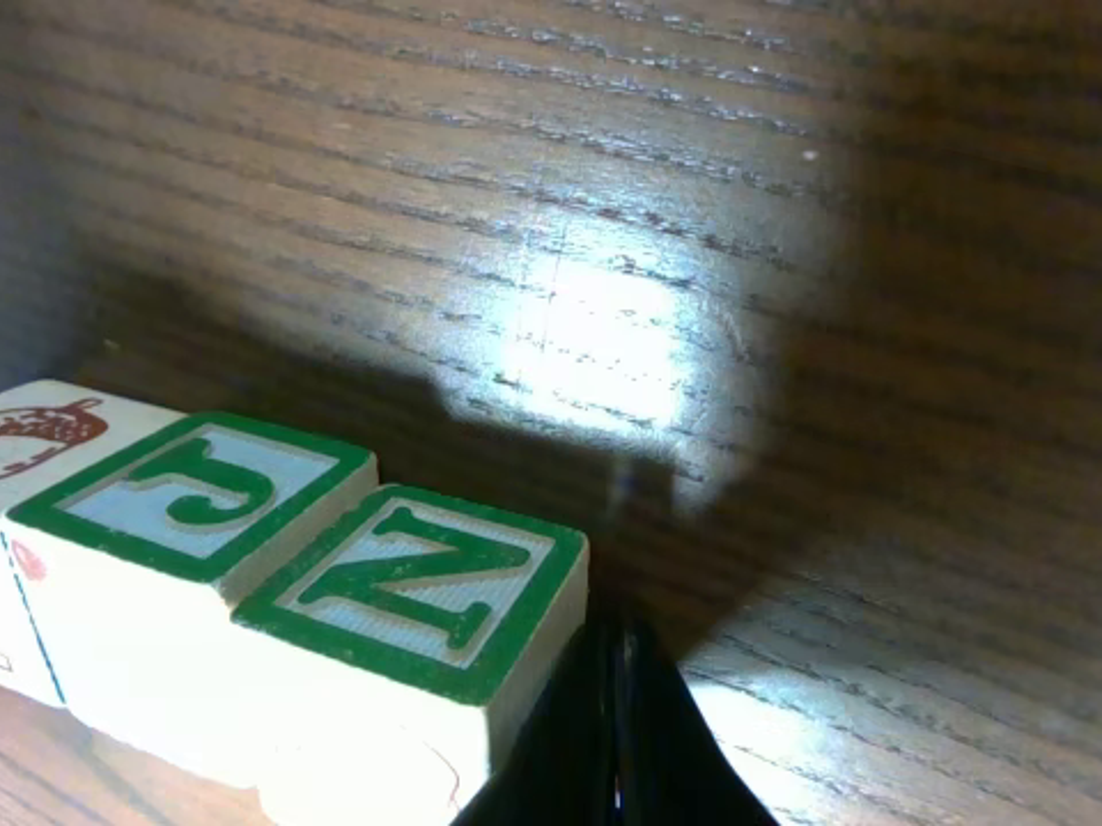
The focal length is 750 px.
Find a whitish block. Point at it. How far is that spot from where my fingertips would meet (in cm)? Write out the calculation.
Where the fingertips would meet: at (597, 683), depth: about 9.5 cm
Whitish block: at (175, 524), depth: about 8.0 cm
Ahead = object depth - fingertip depth = 8.0 - 9.5 = -1.5 cm
Right of the fingertips: about -4.6 cm
Down from the fingertips: about -2.2 cm
Total distance = sqrt(ahead^2 + right^2 + down^2) = sqrt((-1.5)^2 + (-4.6)^2 + (-2.2)^2) = 5.3 cm
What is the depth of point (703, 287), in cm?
7.3
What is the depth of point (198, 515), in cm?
8.2
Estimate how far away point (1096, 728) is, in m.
0.077
